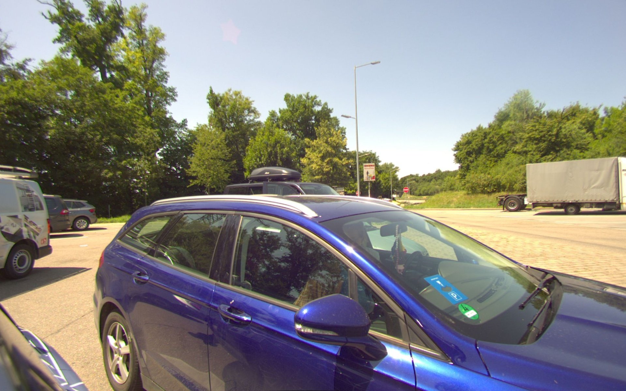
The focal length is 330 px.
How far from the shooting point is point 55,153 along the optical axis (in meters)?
24.0

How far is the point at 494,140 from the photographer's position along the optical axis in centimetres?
4495

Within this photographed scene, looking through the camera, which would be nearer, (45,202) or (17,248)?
(17,248)

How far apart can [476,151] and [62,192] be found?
4812cm

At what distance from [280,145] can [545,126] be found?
30020mm

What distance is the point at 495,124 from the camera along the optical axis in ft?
186

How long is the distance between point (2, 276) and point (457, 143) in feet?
178

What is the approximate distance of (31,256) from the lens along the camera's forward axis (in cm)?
653

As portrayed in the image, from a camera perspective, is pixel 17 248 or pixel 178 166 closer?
pixel 17 248

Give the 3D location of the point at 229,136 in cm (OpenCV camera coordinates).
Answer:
(-1139, -814, 4675)

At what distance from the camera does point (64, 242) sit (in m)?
11.8

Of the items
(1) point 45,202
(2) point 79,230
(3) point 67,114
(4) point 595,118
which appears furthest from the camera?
(4) point 595,118

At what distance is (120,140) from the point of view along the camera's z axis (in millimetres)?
26153

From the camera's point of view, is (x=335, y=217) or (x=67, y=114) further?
(x=67, y=114)

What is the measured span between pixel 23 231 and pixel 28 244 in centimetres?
39

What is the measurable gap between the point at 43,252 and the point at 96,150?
2442 centimetres

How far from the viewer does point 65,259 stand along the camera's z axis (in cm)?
819

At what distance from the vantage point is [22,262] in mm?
6276

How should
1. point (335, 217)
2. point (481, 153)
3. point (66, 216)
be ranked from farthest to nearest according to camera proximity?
point (481, 153) → point (66, 216) → point (335, 217)

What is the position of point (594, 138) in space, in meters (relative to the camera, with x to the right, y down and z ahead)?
(33.55, -6.36, 38.06)

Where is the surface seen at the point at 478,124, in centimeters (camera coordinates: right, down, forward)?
(2520, -1001, 4803)

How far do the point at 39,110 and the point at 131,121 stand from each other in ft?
22.6

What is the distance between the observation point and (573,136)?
1352 inches
